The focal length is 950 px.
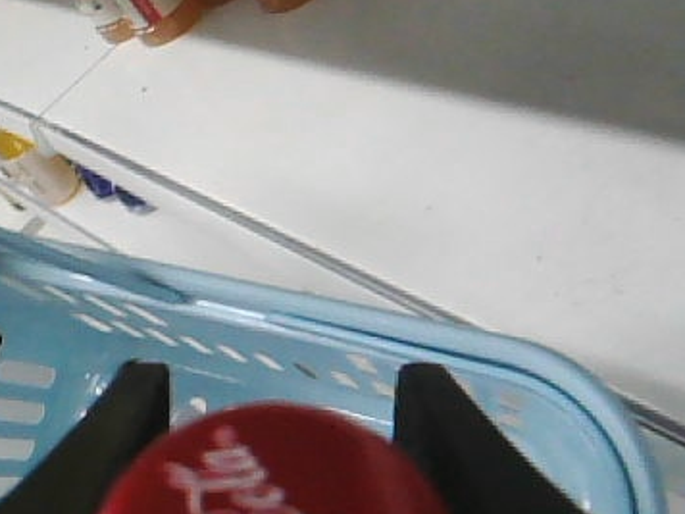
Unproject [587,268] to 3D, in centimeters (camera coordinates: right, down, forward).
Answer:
(11.5, 0.5, 45.9)

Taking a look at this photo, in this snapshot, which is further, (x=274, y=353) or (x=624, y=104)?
(x=624, y=104)

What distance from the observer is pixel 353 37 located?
0.70m

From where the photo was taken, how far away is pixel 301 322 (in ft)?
0.98

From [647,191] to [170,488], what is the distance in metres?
0.42

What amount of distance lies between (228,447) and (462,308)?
1.280ft

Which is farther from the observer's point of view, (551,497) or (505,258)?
(505,258)

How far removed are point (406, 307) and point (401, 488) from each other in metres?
0.41

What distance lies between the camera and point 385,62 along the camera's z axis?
0.66m

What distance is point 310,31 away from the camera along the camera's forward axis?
73.3 cm

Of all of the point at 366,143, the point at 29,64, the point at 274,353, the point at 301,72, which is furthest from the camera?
the point at 29,64

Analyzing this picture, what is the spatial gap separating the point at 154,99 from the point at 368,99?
21.4 cm

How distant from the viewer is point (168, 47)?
818 mm

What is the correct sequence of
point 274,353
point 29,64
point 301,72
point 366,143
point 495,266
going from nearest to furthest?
point 274,353, point 495,266, point 366,143, point 301,72, point 29,64

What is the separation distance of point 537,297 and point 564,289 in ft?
0.04

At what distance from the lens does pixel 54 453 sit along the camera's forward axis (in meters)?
0.09

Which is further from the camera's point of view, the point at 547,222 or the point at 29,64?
the point at 29,64

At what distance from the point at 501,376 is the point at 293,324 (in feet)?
0.21

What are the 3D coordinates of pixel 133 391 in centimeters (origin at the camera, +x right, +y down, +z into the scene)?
(-2.4, 1.5, 10.8)

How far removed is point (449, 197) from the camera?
21.10 inches

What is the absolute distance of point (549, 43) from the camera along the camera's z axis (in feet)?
1.94

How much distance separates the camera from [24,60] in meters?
0.95

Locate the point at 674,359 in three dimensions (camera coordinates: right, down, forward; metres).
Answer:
(0.136, 0.041, 0.407)
